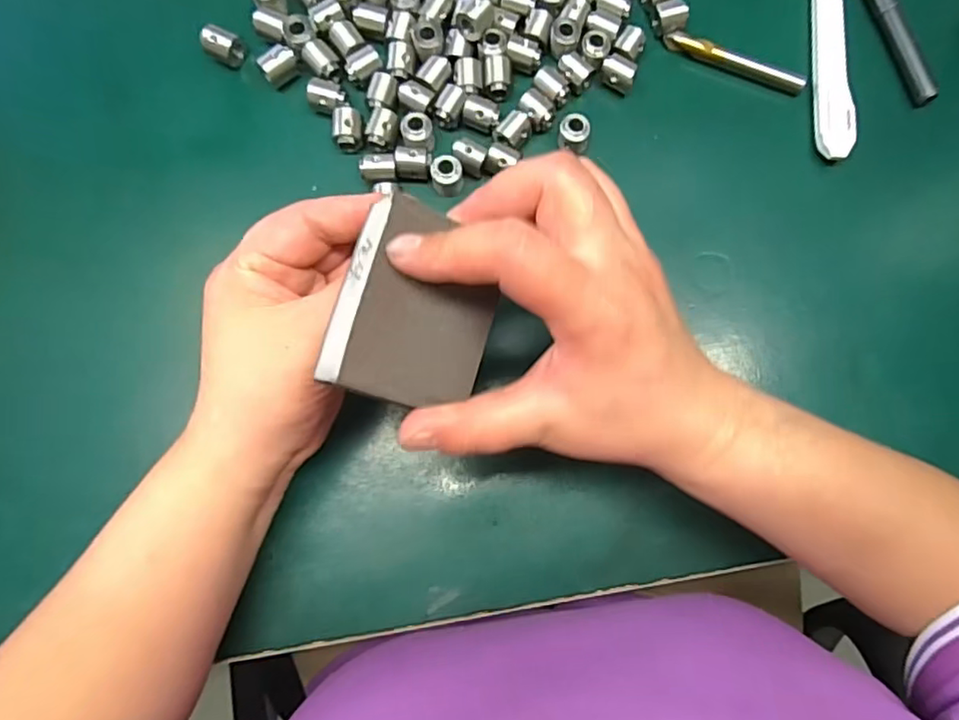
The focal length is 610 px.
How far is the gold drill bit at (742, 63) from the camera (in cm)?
34.3
